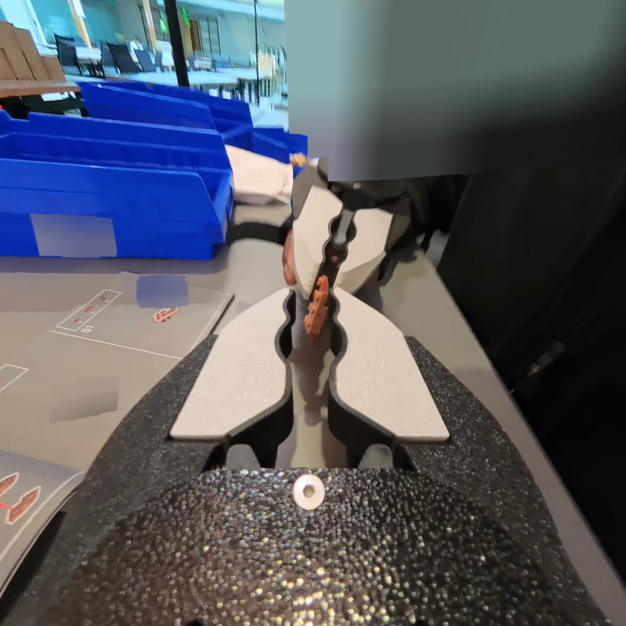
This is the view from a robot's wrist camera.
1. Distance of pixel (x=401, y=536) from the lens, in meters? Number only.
0.044
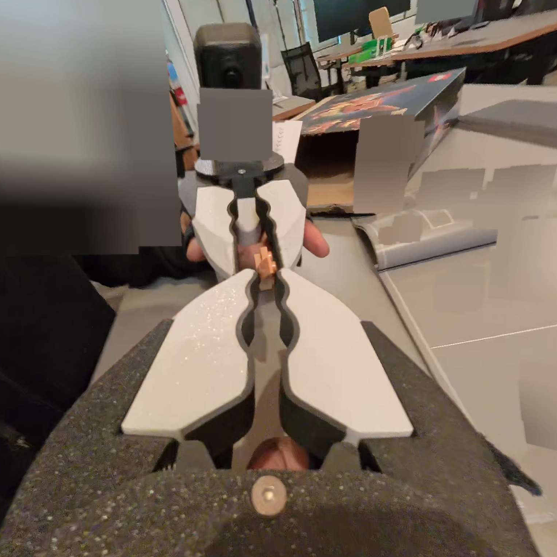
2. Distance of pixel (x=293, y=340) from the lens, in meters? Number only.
0.092
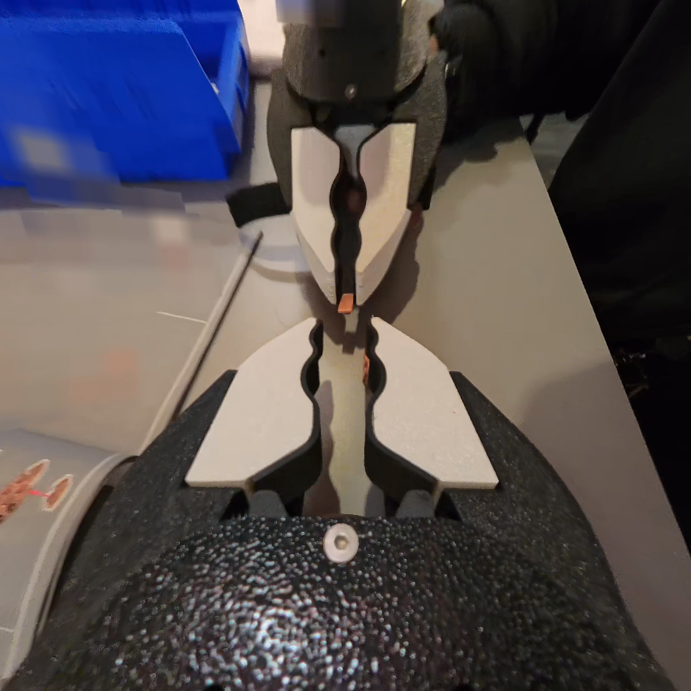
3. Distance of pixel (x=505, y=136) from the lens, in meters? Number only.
0.321
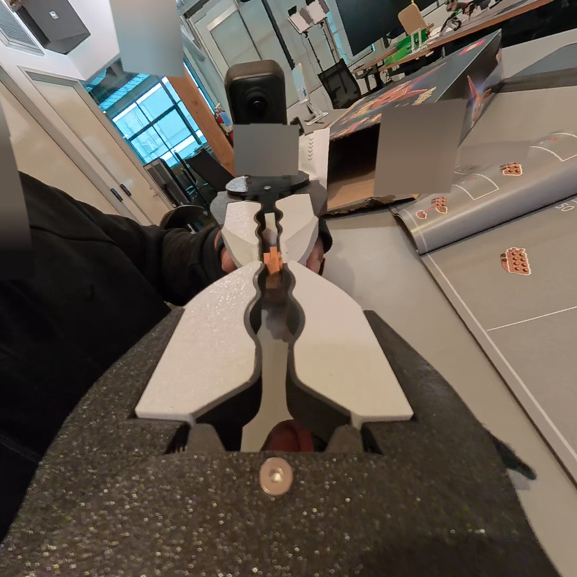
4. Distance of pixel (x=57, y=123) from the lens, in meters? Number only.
2.561
